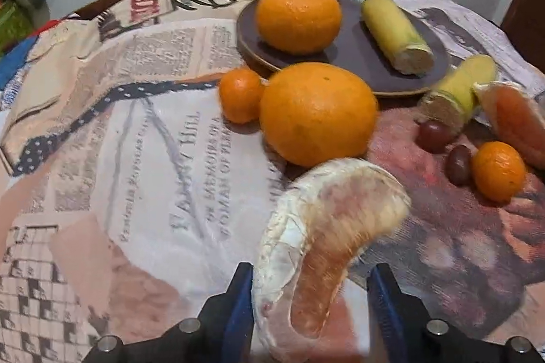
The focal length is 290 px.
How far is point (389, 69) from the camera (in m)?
0.222
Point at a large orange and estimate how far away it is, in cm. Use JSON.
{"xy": [318, 113], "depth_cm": 12.7}
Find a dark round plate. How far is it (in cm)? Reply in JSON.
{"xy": [352, 51], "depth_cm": 22.6}
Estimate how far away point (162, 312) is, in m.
0.105
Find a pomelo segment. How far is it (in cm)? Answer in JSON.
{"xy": [342, 205], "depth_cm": 11.7}
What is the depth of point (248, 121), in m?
0.160
